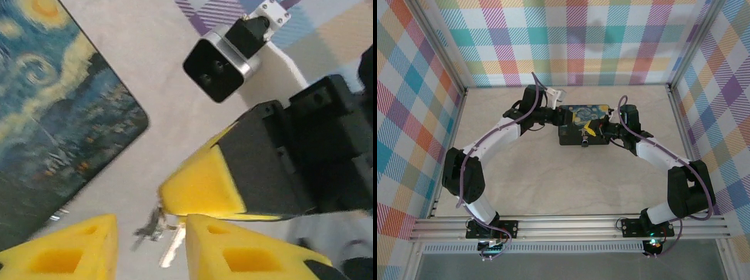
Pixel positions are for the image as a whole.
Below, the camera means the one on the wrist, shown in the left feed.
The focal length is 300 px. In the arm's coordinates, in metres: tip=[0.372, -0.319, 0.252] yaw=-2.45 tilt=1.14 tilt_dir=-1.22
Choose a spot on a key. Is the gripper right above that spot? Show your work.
Key: at (155, 225)
Where the gripper would land: (20, 271)
Error right in the picture ≈ 0.042 m
Error up in the picture ≈ 0.017 m
Picture right, in the arm's axes = (cos(yaw), sin(yaw)) = (cos(-2.45), sin(-2.45)) = (-0.770, -0.638)
Picture up, in the arm's axes = (-sin(yaw), cos(yaw)) = (0.638, -0.770)
Move = error right × picture right + error up × picture up = 0.042 × (-0.770, -0.638) + 0.017 × (0.638, -0.770) = (-0.021, -0.040) m
Goal = tip + move = (0.372, -0.319) + (-0.021, -0.040) = (0.351, -0.359) m
Distance to move = √((-0.021)² + (-0.040)²) = 0.045 m
Lined up (within 0.02 m)? 0.045 ≥ 0.02, so no
